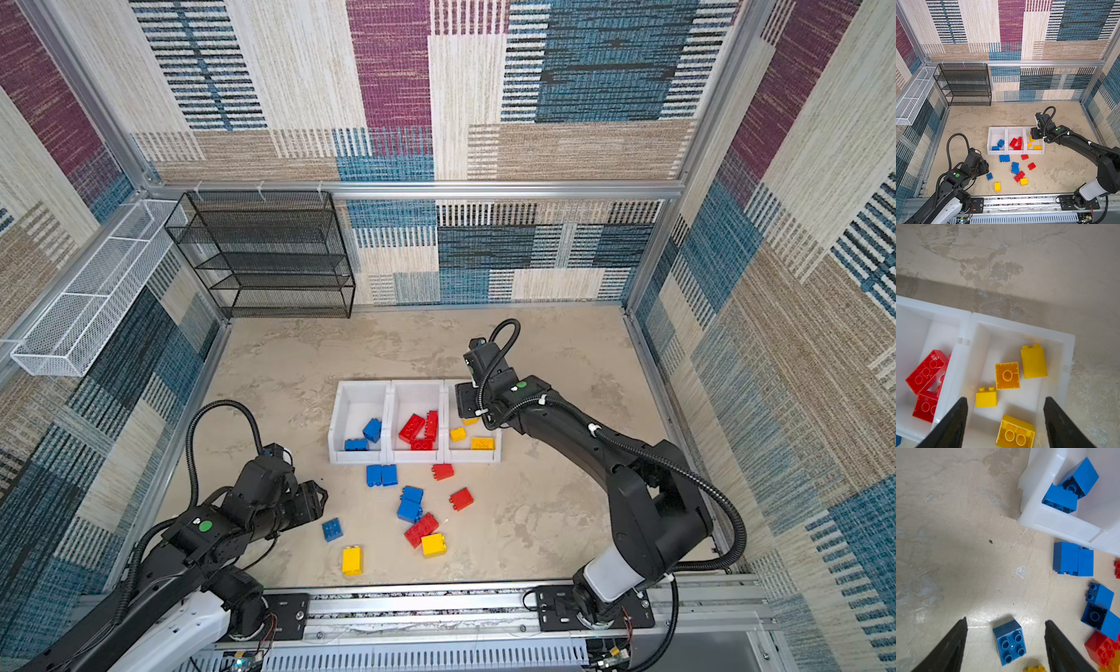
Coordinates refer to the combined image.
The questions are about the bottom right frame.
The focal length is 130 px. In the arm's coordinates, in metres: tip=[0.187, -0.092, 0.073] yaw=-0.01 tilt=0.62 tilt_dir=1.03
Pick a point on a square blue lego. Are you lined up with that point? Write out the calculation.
Square blue lego: pixel (1011, 642)
Where the gripper would land, going straight down: (988, 604)
Error right in the image: about 0.022 m
Error up in the image: about -0.038 m
Image right, in the arm's axes = (cos(yaw), sin(yaw)) = (cos(-0.01), sin(-0.01)) = (1.000, -0.010)
Image up, in the arm's axes = (-sin(yaw), cos(yaw)) = (0.010, 1.000)
Move = error right * image right + error up * image up = 0.022 * (1.000, -0.010) + (-0.038) * (0.010, 1.000) = (0.022, -0.038) m
New position = tip + move = (0.187, -0.092) + (0.022, -0.038) = (0.209, -0.130) m
Length of the move = sqrt(0.022^2 + (-0.038)^2) = 0.044 m
Lined up (within 0.02 m)? 0.044 >= 0.02, so no
